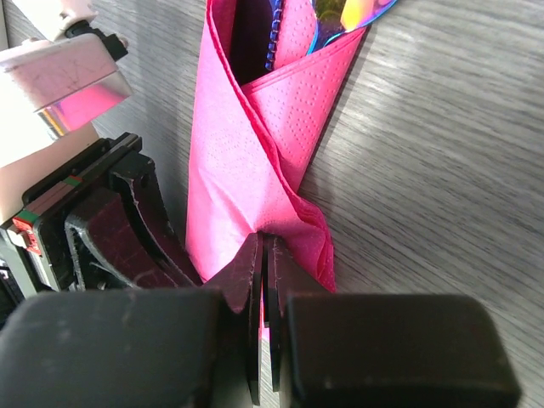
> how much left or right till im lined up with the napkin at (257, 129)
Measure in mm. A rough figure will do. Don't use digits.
left by three millimetres
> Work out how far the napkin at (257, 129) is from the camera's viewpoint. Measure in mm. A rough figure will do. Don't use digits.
one hundred seventeen millimetres
